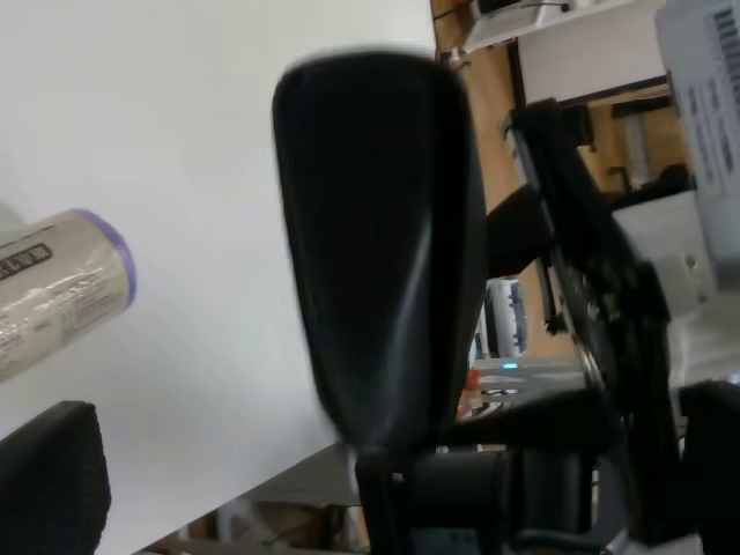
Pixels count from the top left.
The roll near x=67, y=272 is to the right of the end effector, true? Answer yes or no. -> No.
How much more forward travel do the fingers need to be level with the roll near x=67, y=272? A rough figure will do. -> The roll near x=67, y=272 is 8 inches ahead.
